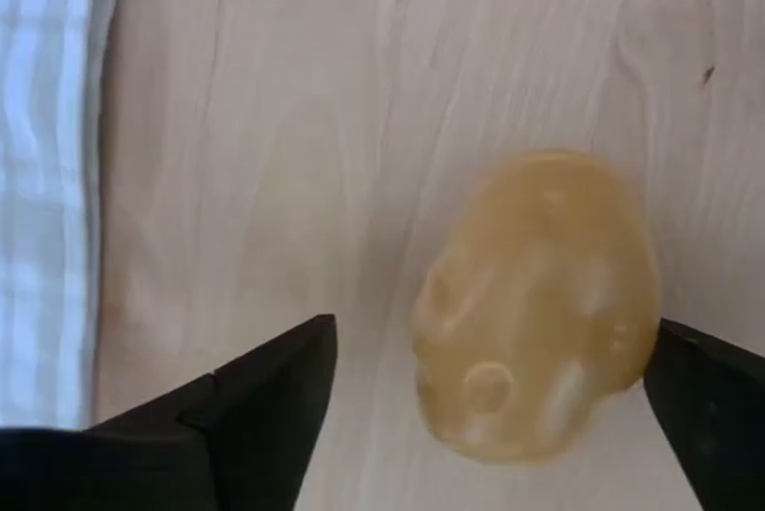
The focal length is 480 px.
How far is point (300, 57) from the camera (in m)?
0.107
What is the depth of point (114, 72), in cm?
11.3
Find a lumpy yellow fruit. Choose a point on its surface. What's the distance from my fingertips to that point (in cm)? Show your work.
Where the fingertips would meet: pixel (475, 335), depth ~ 11.0 cm
Lumpy yellow fruit: pixel (536, 319), depth ~ 8.3 cm
Forward = object depth - fingertip depth = 8.3 - 11.0 = -2.7 cm
Right of the fingertips ~ 0.8 cm
Down from the fingertips ~ -0.7 cm
Straight-line distance = sqrt(forward**2 + right**2 + down**2) = sqrt((-2.7)**2 + 0.8**2 + (-0.7)**2) = 2.9 cm
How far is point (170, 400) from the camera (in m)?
0.067
